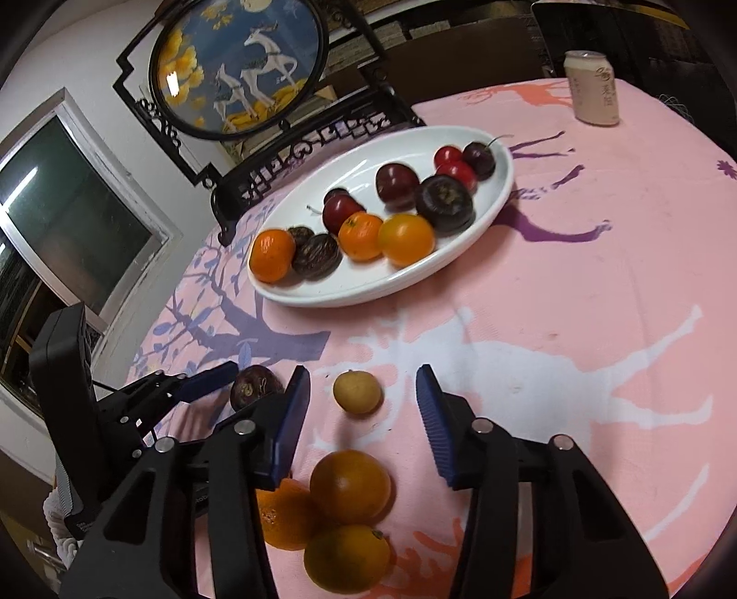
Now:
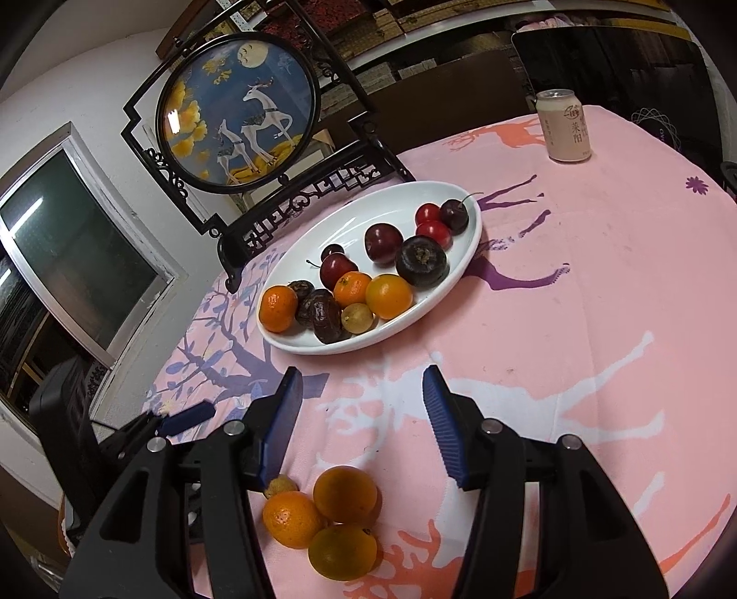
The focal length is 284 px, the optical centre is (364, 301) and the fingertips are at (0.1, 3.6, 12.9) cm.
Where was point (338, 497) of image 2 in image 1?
[343, 492]
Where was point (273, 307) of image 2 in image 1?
[266, 252]
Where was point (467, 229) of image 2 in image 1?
[494, 174]
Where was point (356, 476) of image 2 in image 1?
[364, 465]
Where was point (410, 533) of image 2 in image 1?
[429, 535]
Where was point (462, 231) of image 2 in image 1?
[489, 176]
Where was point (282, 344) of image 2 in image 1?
[275, 295]
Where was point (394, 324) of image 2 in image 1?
[410, 272]
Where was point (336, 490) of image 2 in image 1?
[339, 483]
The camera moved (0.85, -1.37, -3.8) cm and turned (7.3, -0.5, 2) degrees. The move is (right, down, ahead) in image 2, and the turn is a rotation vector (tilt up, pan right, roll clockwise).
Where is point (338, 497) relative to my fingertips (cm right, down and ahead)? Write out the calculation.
Same point in image 1: (343, 492)
Lens distortion: too large to triangulate
Depth ≈ 12.5 cm
Right of the camera ≈ -1.4 cm
Down from the camera ≈ 10.5 cm
Offset = (right, down, depth) - fingertips = (-1.4, 10.5, 12.5) - (0.1, 3.6, 12.9) = (-1.5, 6.9, -0.4) cm
Between the fingers? no
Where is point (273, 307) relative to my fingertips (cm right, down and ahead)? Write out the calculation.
Same point in image 1: (266, 252)
Lens distortion: too large to triangulate
Depth ≈ 25.2 cm
Right of the camera ≈ -8.4 cm
Down from the camera ≈ 0.6 cm
Offset = (right, down, depth) - fingertips = (-8.4, 0.6, 25.2) - (0.1, 3.6, 12.9) = (-8.5, -3.0, 12.3) cm
Between the fingers? no
